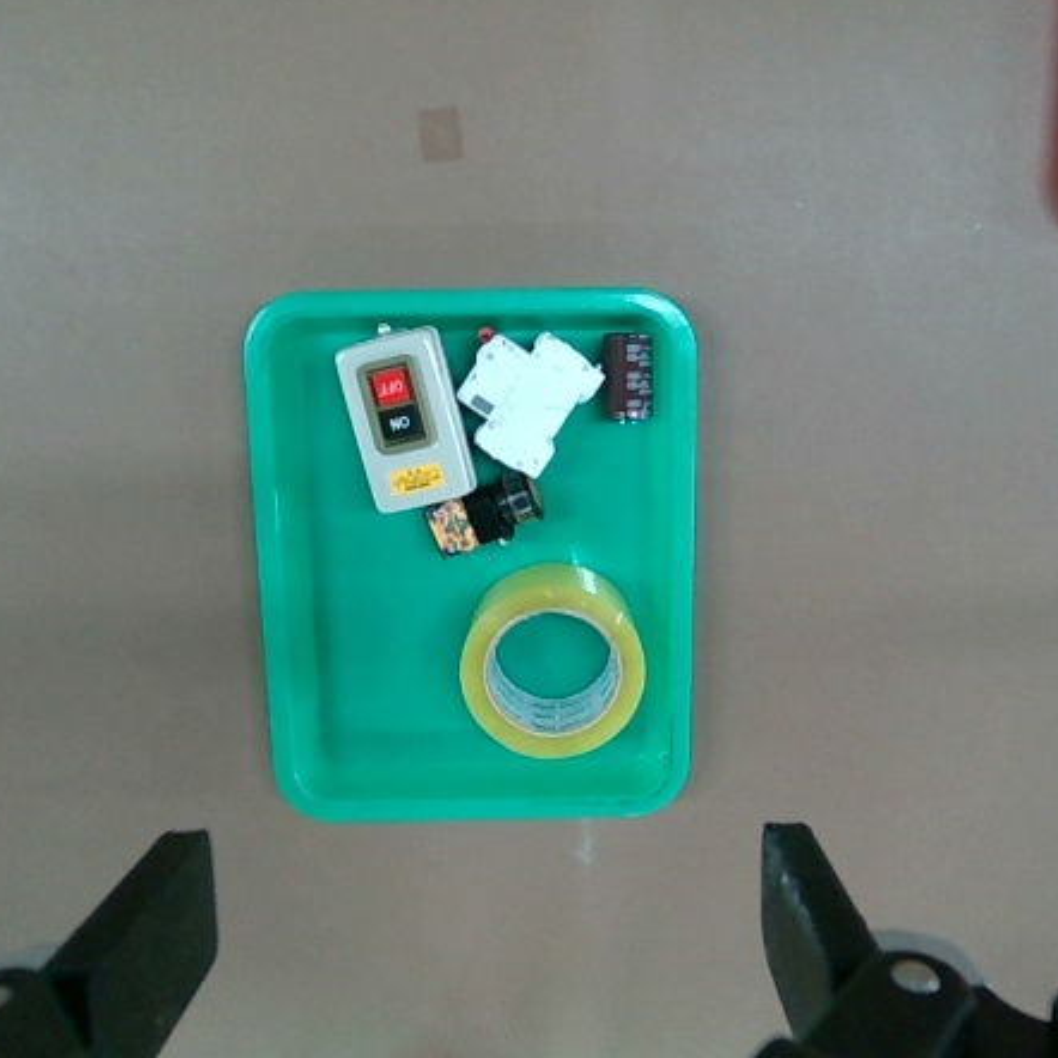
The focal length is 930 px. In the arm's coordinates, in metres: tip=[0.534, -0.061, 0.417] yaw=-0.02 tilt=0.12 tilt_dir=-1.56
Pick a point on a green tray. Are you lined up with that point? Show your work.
Green tray: at (365, 609)
Spot straight below the gripper: (530, 465)
Error right in the picture ~ -0.110 m
Error up in the picture ~ -0.097 m
Picture right, in the arm's axes = (cos(yaw), sin(yaw)) = (cos(-0.02), sin(-0.02)) = (1.000, -0.020)
Picture up, in the arm's axes = (-sin(yaw), cos(yaw)) = (0.020, 1.000)
Move = error right * picture right + error up * picture up = -0.110 * (1.000, -0.020) + (-0.097) * (0.020, 1.000) = (-0.112, -0.095) m
New position = tip + move = (0.534, -0.061) + (-0.112, -0.095) = (0.422, -0.156) m
Length of the move = sqrt((-0.112)**2 + (-0.095)**2) = 0.147 m
Lined up (within 0.02 m)? 0.147 >= 0.02, so no
